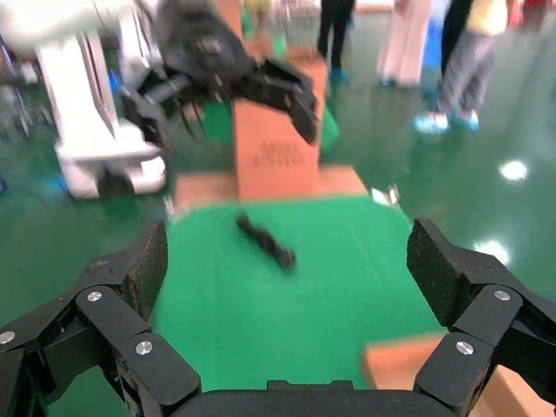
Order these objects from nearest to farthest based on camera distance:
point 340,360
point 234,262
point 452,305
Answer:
point 452,305, point 340,360, point 234,262

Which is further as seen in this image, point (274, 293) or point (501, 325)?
point (274, 293)

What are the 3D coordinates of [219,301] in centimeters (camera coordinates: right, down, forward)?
(-10.3, 16.3, 65.7)

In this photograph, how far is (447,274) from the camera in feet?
0.389

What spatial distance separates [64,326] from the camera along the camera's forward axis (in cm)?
9.4

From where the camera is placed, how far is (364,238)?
0.796 meters

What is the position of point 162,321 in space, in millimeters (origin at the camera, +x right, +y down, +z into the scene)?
(-191, 188, 618)

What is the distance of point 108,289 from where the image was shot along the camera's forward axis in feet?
0.325

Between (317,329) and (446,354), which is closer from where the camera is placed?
(446,354)

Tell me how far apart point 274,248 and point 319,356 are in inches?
8.94

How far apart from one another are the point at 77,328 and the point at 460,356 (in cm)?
9.0

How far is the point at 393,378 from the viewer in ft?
1.762

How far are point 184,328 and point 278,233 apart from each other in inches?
11.14

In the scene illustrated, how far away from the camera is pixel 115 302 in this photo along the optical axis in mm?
95

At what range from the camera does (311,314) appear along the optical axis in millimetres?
643

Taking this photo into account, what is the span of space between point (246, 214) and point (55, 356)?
74.8 cm

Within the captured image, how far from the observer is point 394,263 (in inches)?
29.23

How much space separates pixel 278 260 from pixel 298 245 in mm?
67

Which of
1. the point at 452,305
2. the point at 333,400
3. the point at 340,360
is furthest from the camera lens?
the point at 340,360

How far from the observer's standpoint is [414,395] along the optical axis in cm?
7.0

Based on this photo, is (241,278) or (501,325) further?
(241,278)

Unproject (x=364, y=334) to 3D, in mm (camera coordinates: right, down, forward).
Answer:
(140, 204, 618)

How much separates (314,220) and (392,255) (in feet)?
0.594
